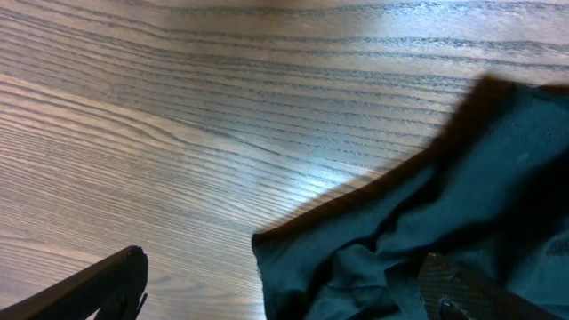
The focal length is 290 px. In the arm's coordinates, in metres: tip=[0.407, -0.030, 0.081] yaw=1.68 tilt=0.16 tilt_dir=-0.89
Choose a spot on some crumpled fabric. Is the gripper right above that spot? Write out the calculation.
Crumpled fabric: pixel (462, 178)
Where the gripper would land: (304, 142)
Error right in the image ~ 0.087 m
Error up in the image ~ -0.010 m
Image right, in the arm's axes = (cos(yaw), sin(yaw)) = (cos(1.68), sin(1.68)) = (-0.109, 0.994)
Image up, in the arm's axes = (-sin(yaw), cos(yaw)) = (-0.994, -0.109)
Move = error right * image right + error up * image up = 0.087 * (-0.109, 0.994) + (-0.010) * (-0.994, -0.109) = (0.000, 0.088) m
Goal = tip + move = (0.407, -0.030) + (0.000, 0.088) = (0.407, 0.058) m
Length of the move = sqrt(0.000**2 + 0.088**2) = 0.088 m
Lined up (within 0.02 m)? 0.088 >= 0.02, so no
